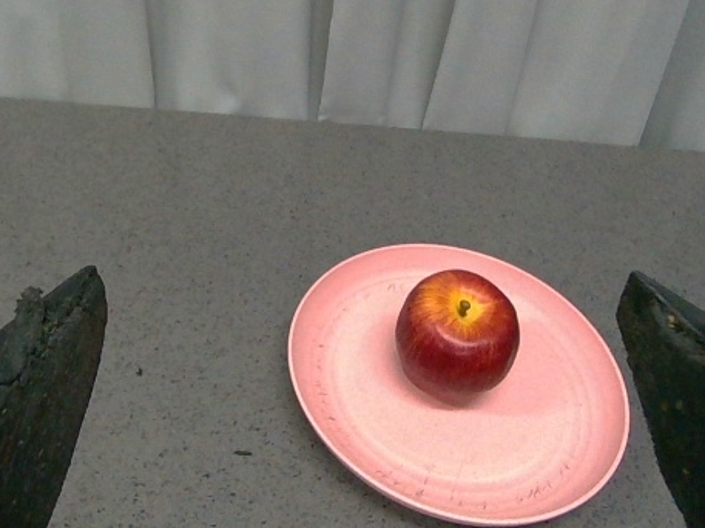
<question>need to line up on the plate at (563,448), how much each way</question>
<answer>right: 6.2 inches, down: 10.8 inches</answer>
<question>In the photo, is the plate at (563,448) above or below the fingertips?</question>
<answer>below</answer>
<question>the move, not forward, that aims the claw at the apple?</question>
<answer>right: 3.4 inches, down: 8.1 inches</answer>
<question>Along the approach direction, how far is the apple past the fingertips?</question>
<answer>7.9 inches</answer>
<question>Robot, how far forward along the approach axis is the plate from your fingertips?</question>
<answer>6.6 inches</answer>
